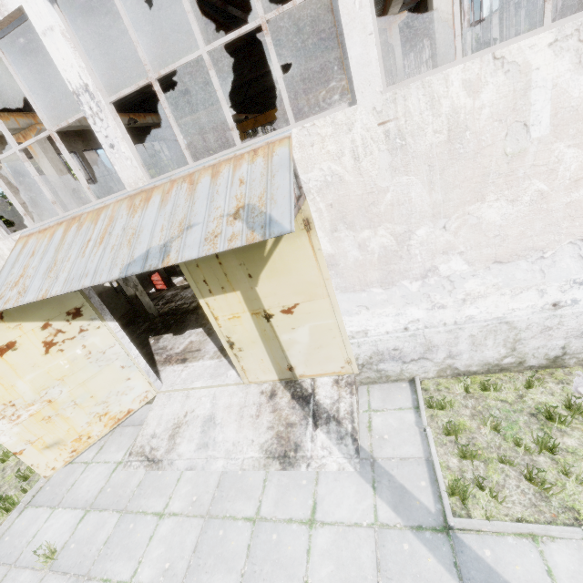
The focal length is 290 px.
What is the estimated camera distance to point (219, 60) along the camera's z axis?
1579 cm

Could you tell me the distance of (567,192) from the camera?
4074 millimetres

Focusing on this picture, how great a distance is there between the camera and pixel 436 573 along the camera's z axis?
3.75 meters

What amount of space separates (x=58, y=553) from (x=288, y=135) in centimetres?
864

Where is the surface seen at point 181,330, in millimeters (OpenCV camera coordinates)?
(-4210, 1485, 11180)

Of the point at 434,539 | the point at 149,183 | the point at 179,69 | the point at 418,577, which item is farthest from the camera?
the point at 179,69

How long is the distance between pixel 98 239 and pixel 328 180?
3.88 m

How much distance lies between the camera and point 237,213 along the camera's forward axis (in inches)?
151

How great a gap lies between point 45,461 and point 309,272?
743cm

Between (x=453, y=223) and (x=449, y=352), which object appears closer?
(x=453, y=223)

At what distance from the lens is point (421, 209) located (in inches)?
178

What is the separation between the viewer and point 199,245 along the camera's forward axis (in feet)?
12.5

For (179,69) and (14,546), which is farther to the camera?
(179,69)

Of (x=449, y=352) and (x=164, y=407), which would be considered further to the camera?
(x=164, y=407)

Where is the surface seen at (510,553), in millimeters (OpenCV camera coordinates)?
(2773, 3315, 3689)

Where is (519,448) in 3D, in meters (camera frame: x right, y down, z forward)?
(3.62, 2.50, 4.63)

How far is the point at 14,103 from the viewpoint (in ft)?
38.3

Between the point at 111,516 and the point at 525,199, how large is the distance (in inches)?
367

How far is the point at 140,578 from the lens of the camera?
4.78 meters

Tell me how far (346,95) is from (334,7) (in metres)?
64.1

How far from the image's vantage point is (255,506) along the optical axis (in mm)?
5176

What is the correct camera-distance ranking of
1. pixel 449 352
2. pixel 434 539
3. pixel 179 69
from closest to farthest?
pixel 434 539 < pixel 449 352 < pixel 179 69

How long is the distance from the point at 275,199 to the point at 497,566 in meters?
5.35
